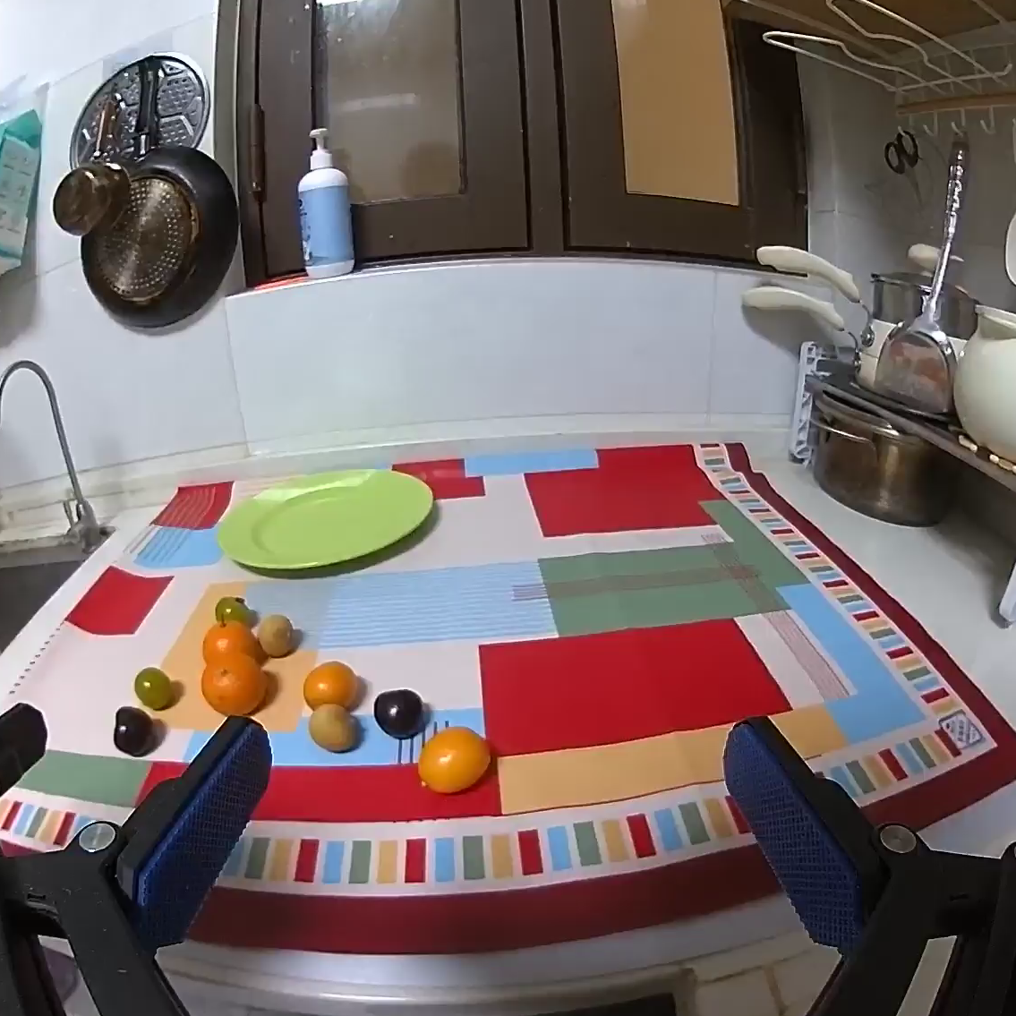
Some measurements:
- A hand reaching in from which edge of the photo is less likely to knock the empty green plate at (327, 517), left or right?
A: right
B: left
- A: right
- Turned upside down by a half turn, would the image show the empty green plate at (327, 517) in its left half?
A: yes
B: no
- B: no
